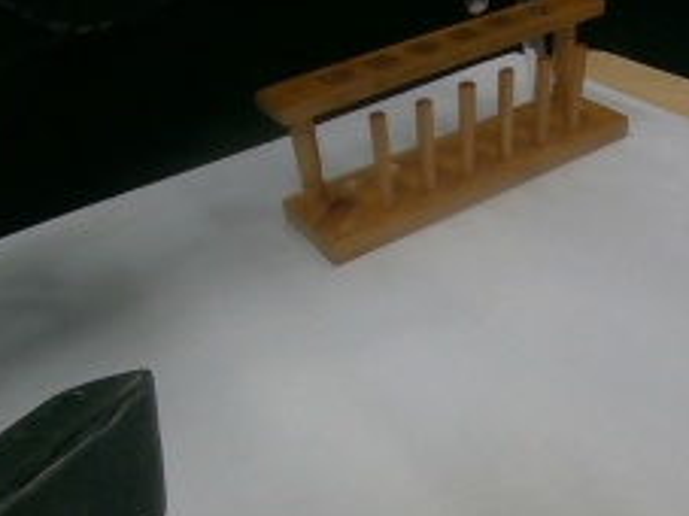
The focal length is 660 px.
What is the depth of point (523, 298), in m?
0.351
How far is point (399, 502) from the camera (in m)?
0.266
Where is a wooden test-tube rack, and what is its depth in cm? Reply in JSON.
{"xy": [356, 210], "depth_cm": 40.1}
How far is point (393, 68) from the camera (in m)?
0.372
